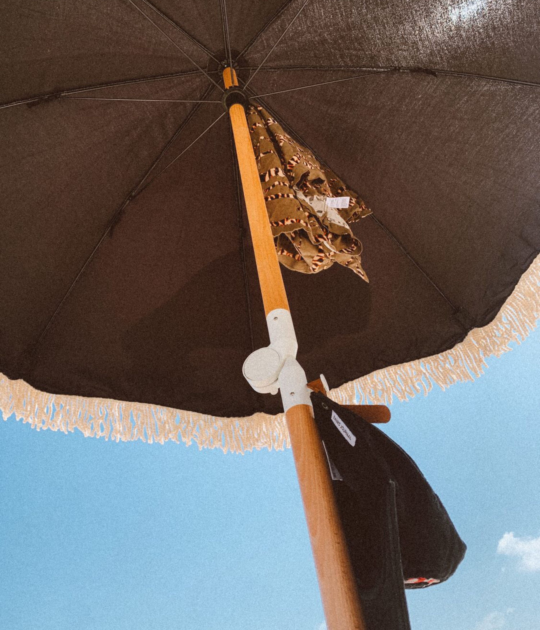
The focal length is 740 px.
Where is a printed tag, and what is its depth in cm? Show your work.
Position in the image: (343, 428)
Endpoints: (332, 409), (354, 444)
Size in pixels = sqrt((354 - 332)^2 + (444 - 409)^2) = 41 px
Actual size: about 5.0 cm
Depth = focal length * actual size / size in pixels = 740 * 5.0 / 41 = 90.2 cm
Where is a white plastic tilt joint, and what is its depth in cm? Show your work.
Position in the image: (278, 363)
Endpoints: (274, 310), (285, 411)
Size in pixels = sqrt((285 - 274)^2 + (411 - 310)^2) = 102 px
Actual size: about 13.7 cm
Depth = focal length * actual size / size in pixels = 740 * 13.7 / 102 = 99.4 cm
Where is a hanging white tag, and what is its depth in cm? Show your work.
Position in the image: (333, 467)
Endpoints: (323, 441), (338, 481)
Size in pixels = sqrt((338 - 323)^2 + (481 - 441)^2) = 43 px
Actual size: about 5.2 cm
Depth = focal length * actual size / size in pixels = 740 * 5.2 / 43 = 89.5 cm
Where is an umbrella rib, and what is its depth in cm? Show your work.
Position in the image: (122, 207)
Endpoints: (31, 351), (211, 88)
Size in pixels = sqrt((211 - 31)^2 + (351 - 88)^2) = 319 px
Actual size: about 72.3 cm
Depth = focal length * actual size / size in pixels = 740 * 72.3 / 319 = 167.7 cm
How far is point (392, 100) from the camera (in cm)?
167.3
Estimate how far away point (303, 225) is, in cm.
139.0
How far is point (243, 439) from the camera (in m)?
1.765
